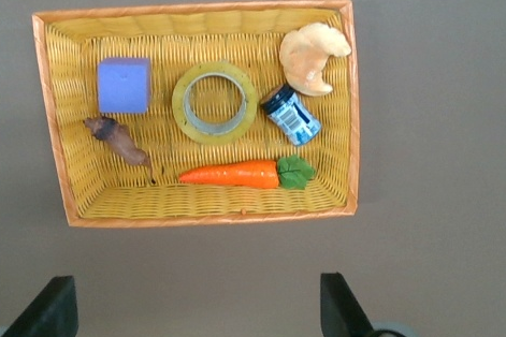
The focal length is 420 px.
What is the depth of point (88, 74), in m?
0.580
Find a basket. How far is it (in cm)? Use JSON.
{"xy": [106, 192], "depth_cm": 60.4}
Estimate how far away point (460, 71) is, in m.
0.586
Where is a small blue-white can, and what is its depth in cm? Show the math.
Position in the image: (283, 105)
Edge pixels: (271, 92), (310, 138)
Size in the image = √((310 − 271)² + (138 − 92)²) = 60 px
Physical size ≈ 8.1 cm
Distance = focal length × physical size ÷ size in the image = 420 × 8.1 ÷ 60 = 56.7 cm
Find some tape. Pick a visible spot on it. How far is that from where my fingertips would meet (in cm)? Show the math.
Where the fingertips would meet: pixel (199, 280), depth ≈ 16.4 cm
Tape: pixel (204, 132), depth ≈ 56.2 cm
Ahead = object depth − fingertip depth = 56.2 − 16.4 = 39.8 cm
Right of the fingertips ≈ -1.9 cm
Down from the fingertips ≈ -5.6 cm
Straight-line distance = √(ahead² + right² + down²) = √(39.8² + (-1.9)² + (-5.6)²) = 40.2 cm
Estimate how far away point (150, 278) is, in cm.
64.5
